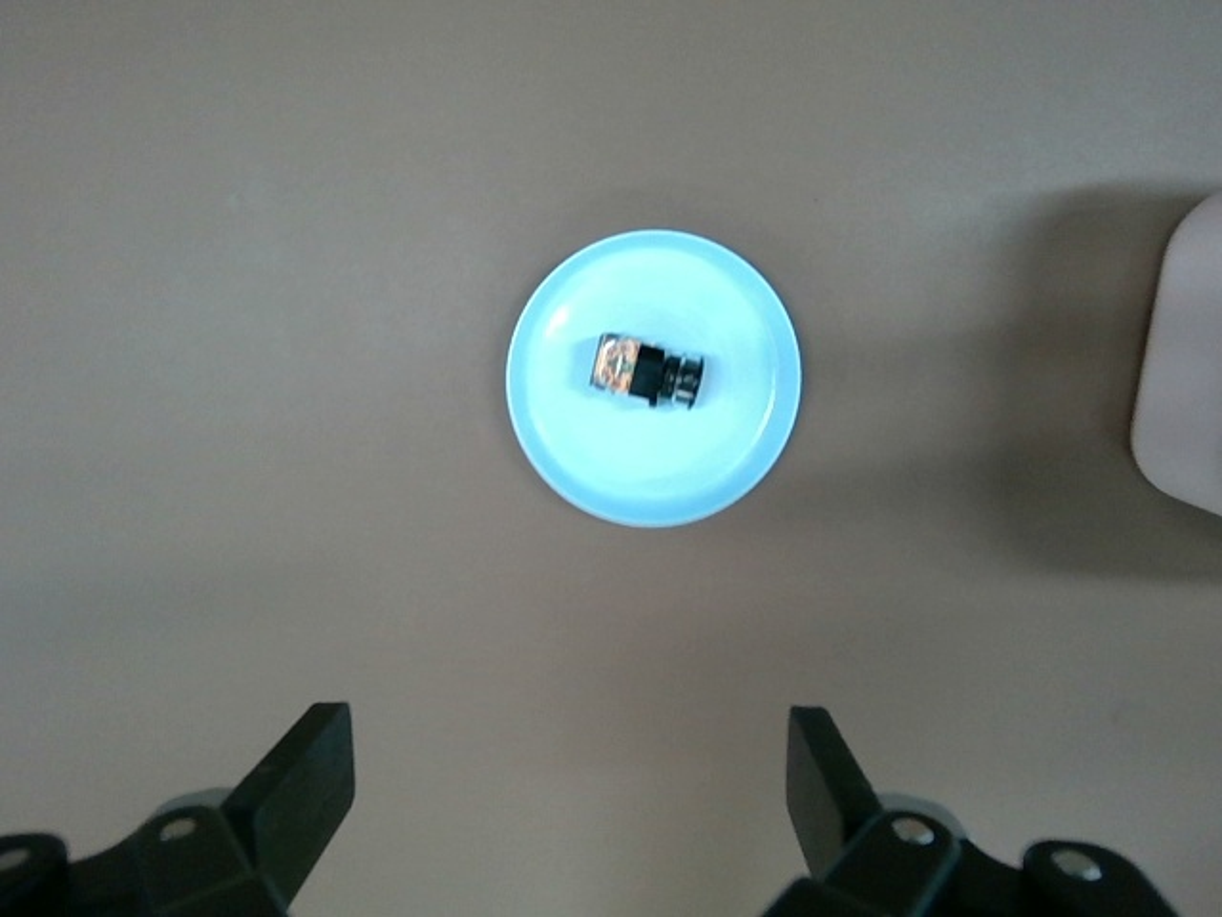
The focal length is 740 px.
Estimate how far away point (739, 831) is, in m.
0.55
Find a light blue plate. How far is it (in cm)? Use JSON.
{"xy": [634, 463], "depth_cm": 49.1}
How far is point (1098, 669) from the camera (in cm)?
52.2
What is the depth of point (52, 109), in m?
0.46
